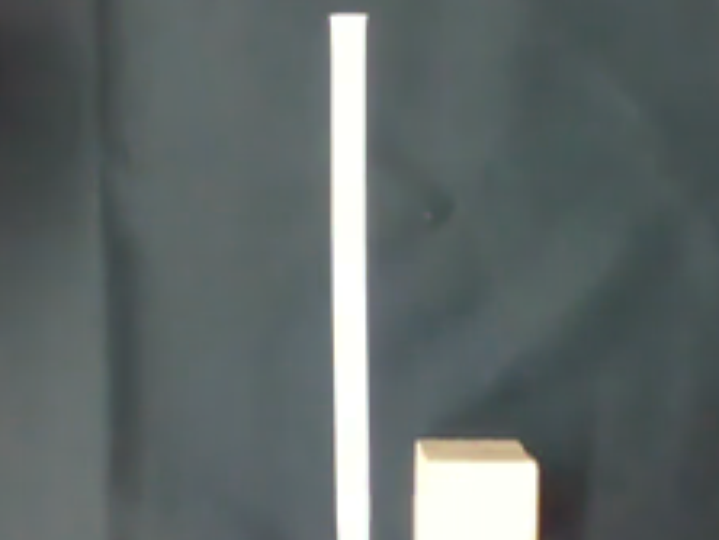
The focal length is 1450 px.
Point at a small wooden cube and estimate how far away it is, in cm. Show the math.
Location: (473, 474)
Edge pixels: (415, 507), (537, 507)
Span in the image = 537 - 415 = 122 px
True span ≈ 3.3 cm
Distance = focal length · true span / span in the image = 1450 · 3.3 / 122 = 39.2 cm
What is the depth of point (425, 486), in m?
0.394
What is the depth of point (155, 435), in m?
0.409
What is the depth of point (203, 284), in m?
0.409
